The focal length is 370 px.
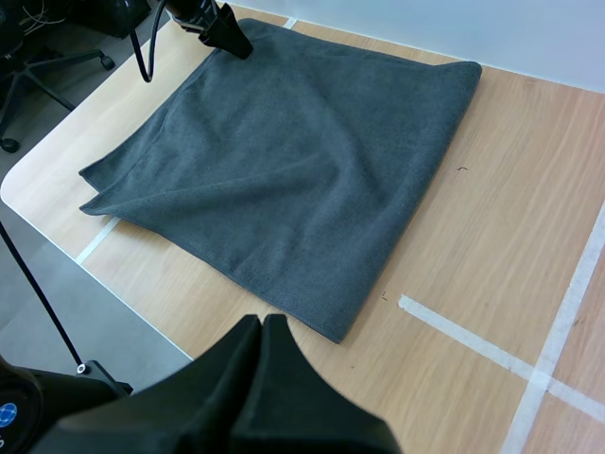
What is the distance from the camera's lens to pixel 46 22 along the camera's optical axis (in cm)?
207.1

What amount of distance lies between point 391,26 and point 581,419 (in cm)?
45.1

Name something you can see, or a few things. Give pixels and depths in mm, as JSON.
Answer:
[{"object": "towel", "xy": [294, 161], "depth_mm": 412}]

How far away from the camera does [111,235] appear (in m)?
0.424

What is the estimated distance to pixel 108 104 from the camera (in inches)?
21.13

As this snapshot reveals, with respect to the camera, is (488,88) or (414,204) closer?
(414,204)

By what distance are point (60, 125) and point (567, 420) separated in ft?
2.245

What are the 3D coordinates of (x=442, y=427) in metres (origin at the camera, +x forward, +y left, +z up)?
(0.273, -0.102, -0.148)

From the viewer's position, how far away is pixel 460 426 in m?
0.271

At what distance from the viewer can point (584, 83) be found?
0.381 metres

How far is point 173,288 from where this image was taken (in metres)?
0.374

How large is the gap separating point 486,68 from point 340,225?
262mm

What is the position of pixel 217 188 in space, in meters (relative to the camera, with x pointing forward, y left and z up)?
(0.414, 0.101, 0.047)

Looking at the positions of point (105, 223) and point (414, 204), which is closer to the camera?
point (414, 204)

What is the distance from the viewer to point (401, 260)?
34.0 centimetres

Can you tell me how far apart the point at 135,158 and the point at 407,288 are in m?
0.371

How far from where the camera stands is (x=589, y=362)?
0.272 m

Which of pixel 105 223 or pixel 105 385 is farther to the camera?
pixel 105 223
